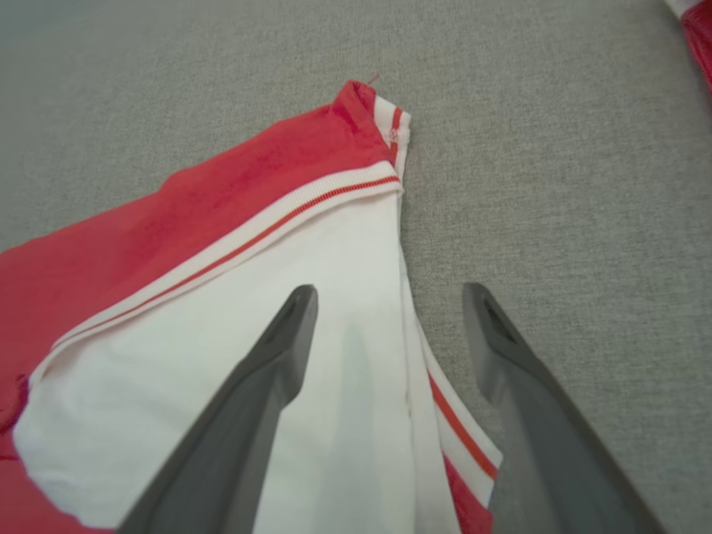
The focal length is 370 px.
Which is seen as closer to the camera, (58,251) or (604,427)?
(604,427)

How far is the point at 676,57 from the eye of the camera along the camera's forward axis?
0.146 m

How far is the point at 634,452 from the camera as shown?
0.358ft

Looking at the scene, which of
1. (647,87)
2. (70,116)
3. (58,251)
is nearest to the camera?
(647,87)

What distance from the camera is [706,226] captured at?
12.1 centimetres

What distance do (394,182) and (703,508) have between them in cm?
14.7

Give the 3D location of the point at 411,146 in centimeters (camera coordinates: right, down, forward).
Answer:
(2.5, -5.4, 16.3)

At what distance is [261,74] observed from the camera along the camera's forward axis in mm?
207

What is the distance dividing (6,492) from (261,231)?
0.510 ft

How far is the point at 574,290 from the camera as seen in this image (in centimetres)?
12.6

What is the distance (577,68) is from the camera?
6.14 inches

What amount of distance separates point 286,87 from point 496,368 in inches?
7.13

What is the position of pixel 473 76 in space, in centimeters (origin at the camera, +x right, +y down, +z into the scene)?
(5.6, -9.0, 16.8)

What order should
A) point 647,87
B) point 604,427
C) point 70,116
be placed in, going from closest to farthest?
1. point 604,427
2. point 647,87
3. point 70,116

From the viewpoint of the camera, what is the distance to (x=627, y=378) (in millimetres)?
115

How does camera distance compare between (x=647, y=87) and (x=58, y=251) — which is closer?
(x=647, y=87)

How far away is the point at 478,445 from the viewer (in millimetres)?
119

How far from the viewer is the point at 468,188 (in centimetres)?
14.9

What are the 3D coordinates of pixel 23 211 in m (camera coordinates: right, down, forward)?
(-0.201, -0.033, 0.222)

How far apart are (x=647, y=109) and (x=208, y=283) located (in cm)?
19.4

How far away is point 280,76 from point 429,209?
4.76 inches

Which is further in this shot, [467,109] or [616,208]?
[467,109]
